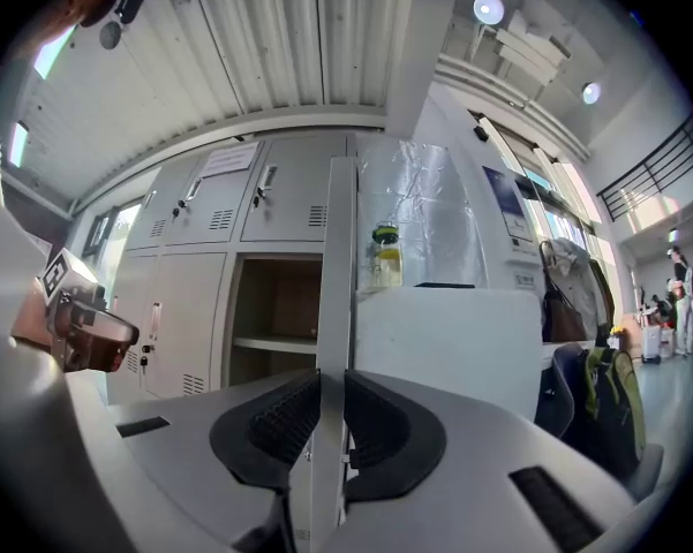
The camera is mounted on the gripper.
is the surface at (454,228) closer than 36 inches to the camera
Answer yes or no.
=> yes
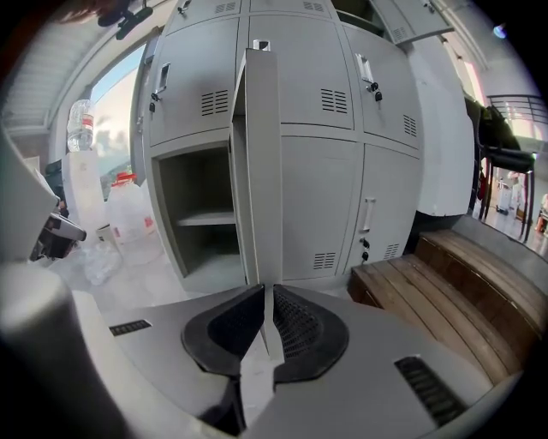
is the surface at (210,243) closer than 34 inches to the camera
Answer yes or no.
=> yes
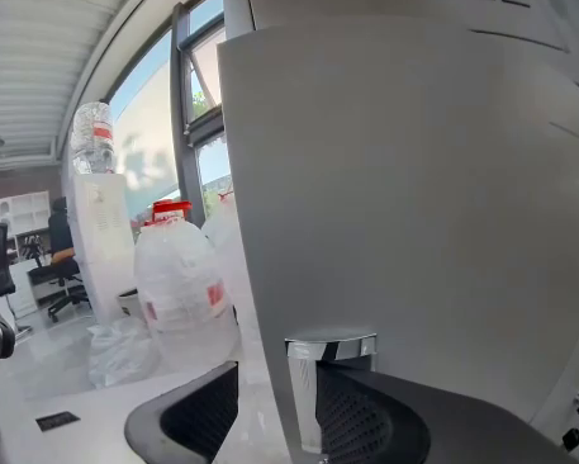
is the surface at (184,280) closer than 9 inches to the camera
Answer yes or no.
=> no
